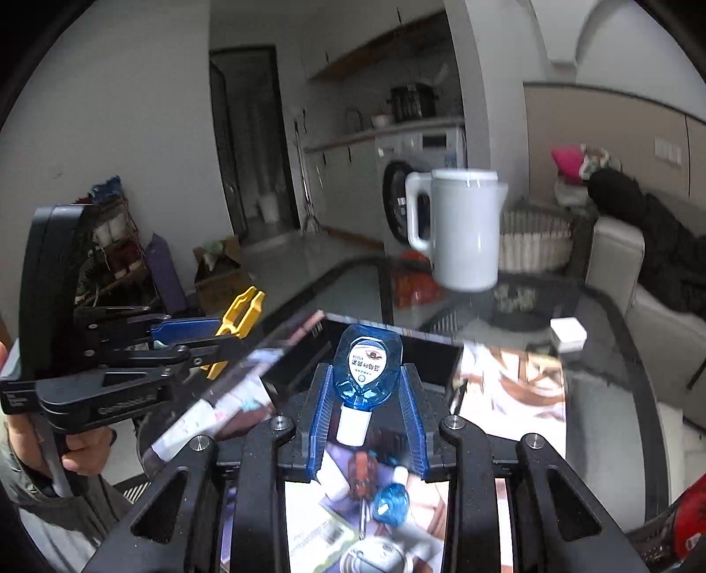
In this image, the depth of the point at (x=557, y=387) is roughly 1 foot.
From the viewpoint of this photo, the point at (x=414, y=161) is 4 feet away.
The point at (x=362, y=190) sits 6 feet from the camera.
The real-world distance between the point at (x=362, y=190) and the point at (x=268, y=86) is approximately 6 feet.
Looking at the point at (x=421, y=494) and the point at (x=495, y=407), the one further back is the point at (x=495, y=407).
